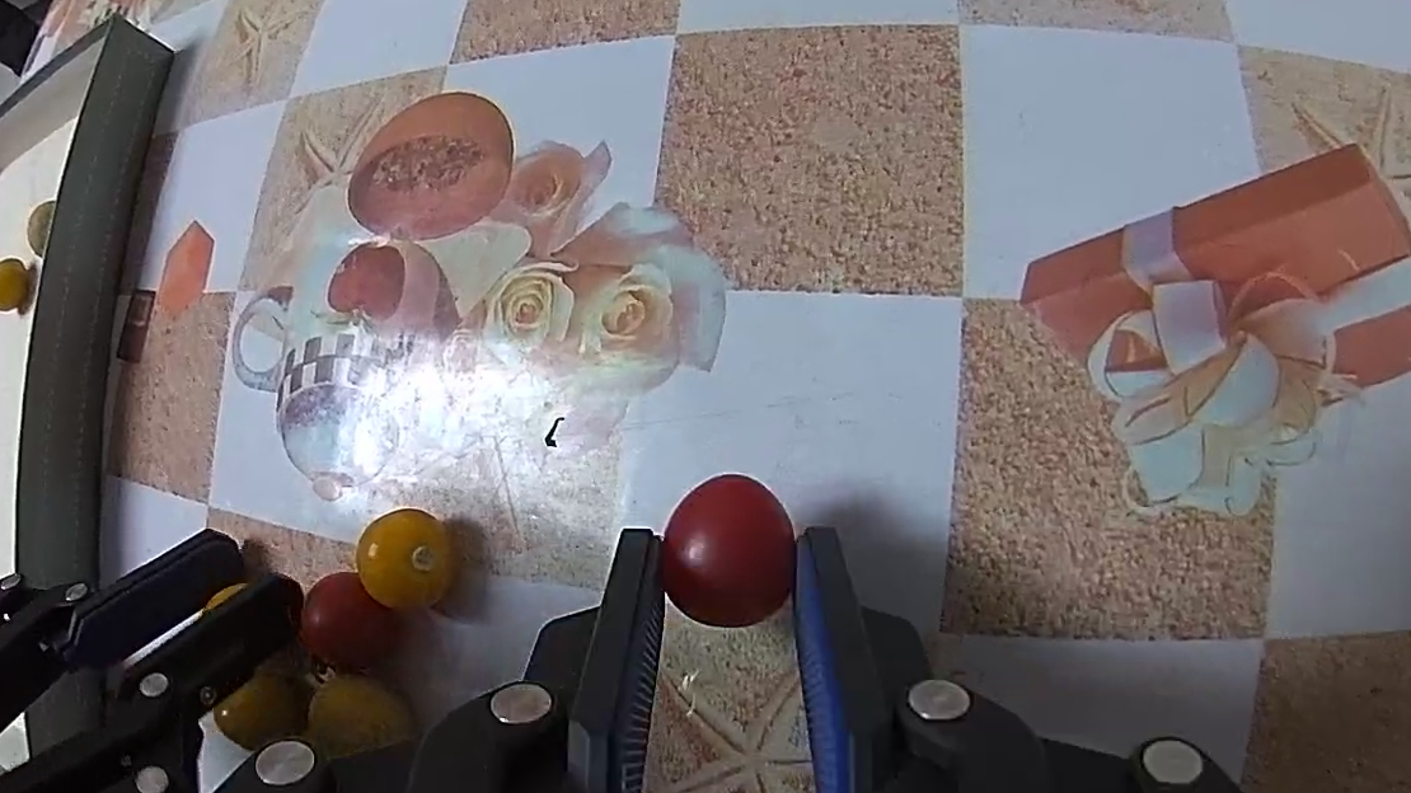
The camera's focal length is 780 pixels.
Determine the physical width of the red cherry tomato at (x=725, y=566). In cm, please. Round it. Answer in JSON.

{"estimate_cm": 2}

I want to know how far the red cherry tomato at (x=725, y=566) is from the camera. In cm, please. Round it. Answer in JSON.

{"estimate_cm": 11}

